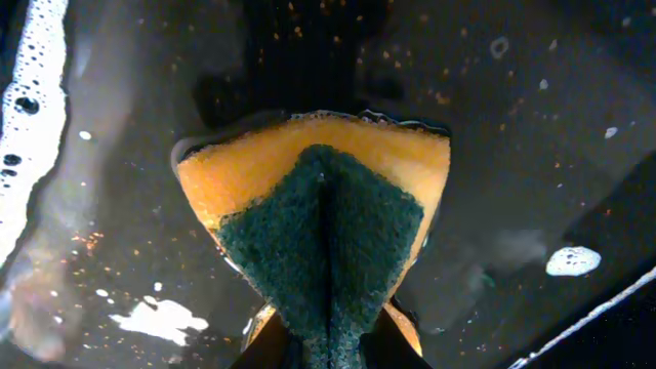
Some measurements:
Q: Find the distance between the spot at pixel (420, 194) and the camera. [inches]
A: It's 2.7 inches away.
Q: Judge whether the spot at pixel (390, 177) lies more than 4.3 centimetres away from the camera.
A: Yep.
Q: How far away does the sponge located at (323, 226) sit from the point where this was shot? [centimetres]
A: Close to 7.1 centimetres.
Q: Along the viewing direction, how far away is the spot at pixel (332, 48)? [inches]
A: 2.6 inches, roughly.
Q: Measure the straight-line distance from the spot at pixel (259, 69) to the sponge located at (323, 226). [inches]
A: About 1.4 inches.
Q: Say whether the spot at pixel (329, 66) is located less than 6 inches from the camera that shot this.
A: Yep.
